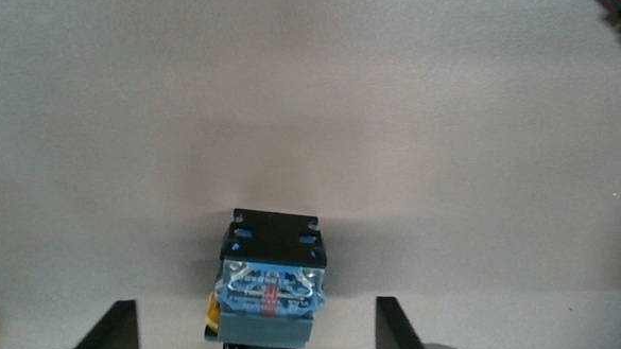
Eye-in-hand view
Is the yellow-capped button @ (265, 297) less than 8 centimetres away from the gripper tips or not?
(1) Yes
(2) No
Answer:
(1) Yes
